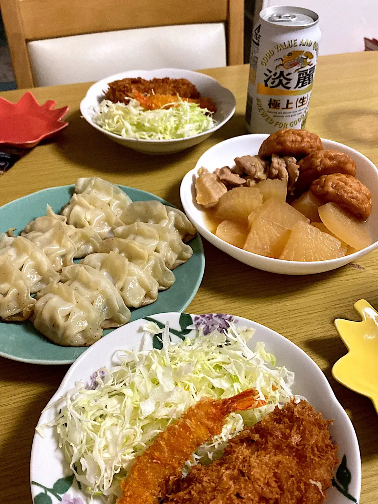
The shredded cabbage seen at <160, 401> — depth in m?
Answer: 0.457 m
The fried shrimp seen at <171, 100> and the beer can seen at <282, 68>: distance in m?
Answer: 0.152 m
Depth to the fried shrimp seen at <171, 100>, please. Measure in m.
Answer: 0.718 m
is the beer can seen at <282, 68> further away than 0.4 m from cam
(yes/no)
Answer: Yes
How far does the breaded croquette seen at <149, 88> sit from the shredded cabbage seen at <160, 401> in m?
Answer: 0.430 m
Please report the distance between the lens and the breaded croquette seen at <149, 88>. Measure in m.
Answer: 0.740 m
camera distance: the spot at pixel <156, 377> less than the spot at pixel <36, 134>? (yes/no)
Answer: Yes
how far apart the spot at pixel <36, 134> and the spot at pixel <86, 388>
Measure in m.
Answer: 0.360 m
